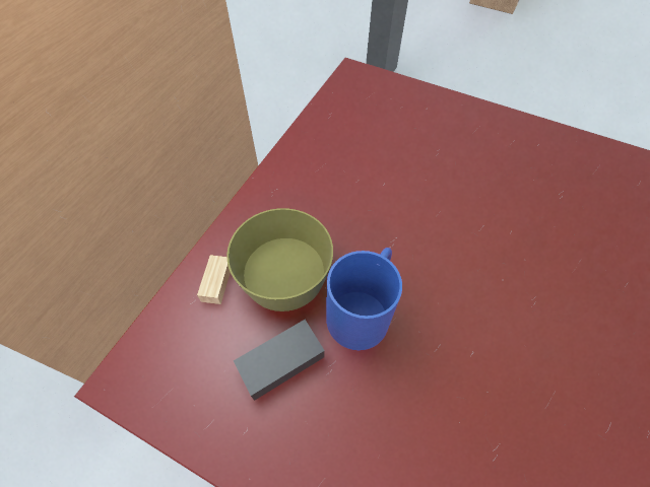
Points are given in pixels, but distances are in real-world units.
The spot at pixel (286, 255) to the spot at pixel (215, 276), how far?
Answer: 10.6 centimetres
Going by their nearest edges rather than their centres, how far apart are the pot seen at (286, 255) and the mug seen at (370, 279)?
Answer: 1.3 centimetres
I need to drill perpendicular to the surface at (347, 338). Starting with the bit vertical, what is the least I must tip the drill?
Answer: 90°
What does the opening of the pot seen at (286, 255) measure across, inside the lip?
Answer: 13.5 centimetres
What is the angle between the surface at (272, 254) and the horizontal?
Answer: 0°
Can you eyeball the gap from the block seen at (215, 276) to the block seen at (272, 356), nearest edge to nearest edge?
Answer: 9.0 centimetres
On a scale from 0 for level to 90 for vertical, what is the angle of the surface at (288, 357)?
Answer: 0°
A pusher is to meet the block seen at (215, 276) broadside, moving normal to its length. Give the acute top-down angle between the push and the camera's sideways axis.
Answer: 7°
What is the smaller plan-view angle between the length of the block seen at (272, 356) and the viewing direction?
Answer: 58°
